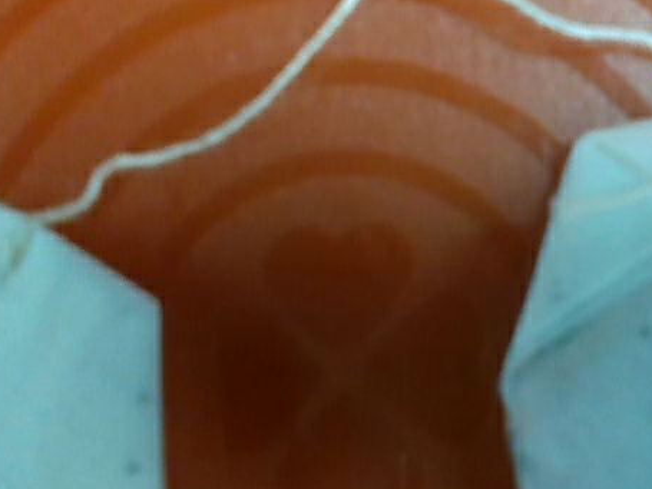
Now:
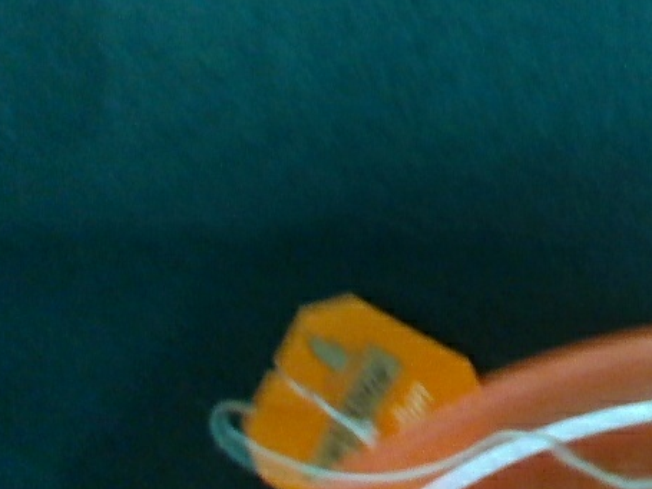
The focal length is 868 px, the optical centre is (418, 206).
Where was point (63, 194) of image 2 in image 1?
out of view
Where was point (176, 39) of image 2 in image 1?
out of view
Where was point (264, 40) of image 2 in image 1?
out of view
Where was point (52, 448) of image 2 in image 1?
out of view
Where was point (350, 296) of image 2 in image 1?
out of view
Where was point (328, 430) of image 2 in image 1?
out of view
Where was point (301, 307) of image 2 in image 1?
out of view
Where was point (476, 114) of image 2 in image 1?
out of view
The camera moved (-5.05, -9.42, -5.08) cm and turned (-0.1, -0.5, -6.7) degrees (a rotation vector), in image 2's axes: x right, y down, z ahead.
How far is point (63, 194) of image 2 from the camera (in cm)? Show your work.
In image 1: out of view, so can't triangulate
Depth ≈ 12.2 cm
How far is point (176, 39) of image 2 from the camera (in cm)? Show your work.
In image 1: out of view, so can't triangulate
Depth ≈ 12.2 cm
